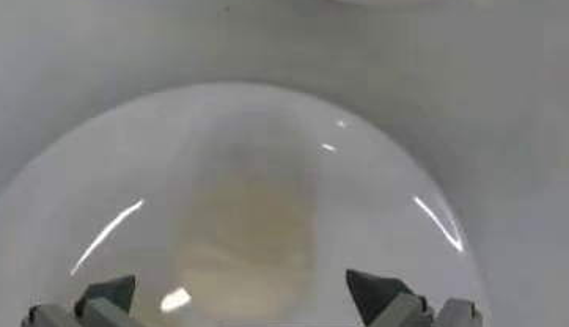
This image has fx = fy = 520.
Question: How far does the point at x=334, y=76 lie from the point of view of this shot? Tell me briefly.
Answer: From where the picture was taken, the point at x=334, y=76 is about 325 millimetres away.

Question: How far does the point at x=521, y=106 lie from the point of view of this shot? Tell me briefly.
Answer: From where the picture was taken, the point at x=521, y=106 is about 369 millimetres away.

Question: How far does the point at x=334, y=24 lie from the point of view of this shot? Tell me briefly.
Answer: From where the picture was taken, the point at x=334, y=24 is about 326 millimetres away.

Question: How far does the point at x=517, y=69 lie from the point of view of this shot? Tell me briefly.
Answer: From where the picture was taken, the point at x=517, y=69 is about 369 millimetres away.

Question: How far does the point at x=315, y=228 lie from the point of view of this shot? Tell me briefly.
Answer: From where the picture was taken, the point at x=315, y=228 is about 311 millimetres away.

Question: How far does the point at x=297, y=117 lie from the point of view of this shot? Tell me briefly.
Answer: From where the picture was taken, the point at x=297, y=117 is about 291 millimetres away.

